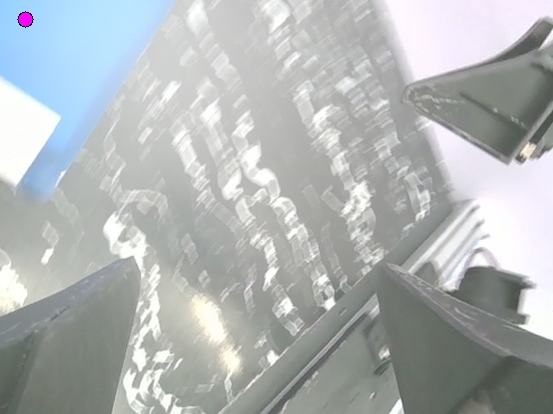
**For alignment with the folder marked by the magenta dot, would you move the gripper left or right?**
Left

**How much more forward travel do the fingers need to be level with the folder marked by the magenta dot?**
About 10.4 inches

